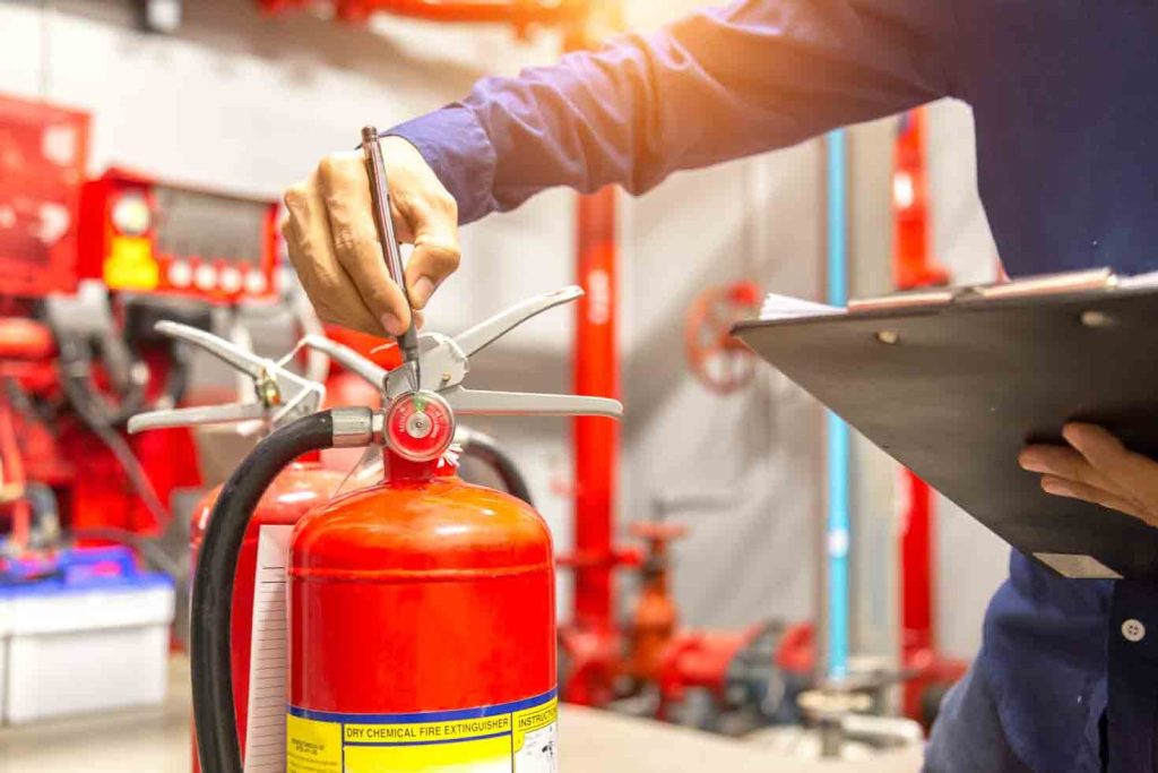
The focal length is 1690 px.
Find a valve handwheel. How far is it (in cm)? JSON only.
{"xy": [718, 336], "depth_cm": 359.4}
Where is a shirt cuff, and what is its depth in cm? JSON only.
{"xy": [456, 156], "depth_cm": 128.8}
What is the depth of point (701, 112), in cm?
140.5
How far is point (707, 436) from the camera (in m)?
4.00
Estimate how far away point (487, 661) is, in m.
1.14
